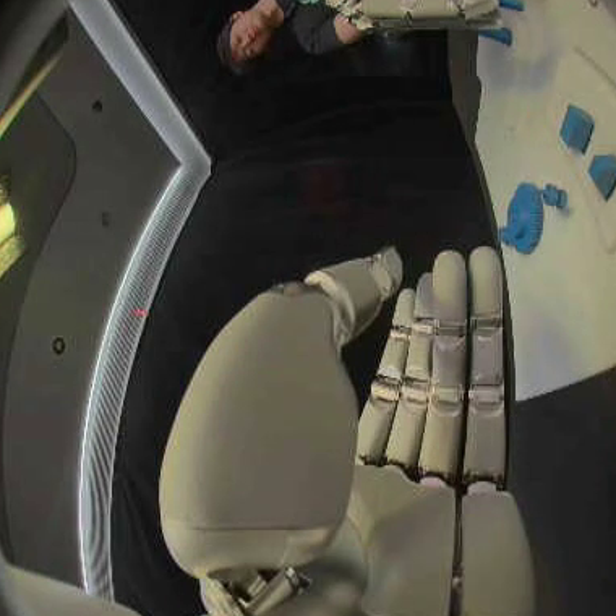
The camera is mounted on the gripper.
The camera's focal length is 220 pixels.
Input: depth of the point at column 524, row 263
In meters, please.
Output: It's about 0.187 m away.
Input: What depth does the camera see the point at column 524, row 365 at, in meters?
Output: It's 0.179 m away.
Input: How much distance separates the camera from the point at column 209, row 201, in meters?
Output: I'd say 1.170 m.
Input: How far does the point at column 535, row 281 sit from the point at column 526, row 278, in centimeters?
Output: Close to 2.6 cm.
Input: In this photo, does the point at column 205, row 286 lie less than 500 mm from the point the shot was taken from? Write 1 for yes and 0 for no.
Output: 0
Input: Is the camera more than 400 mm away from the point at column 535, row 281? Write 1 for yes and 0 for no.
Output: 0
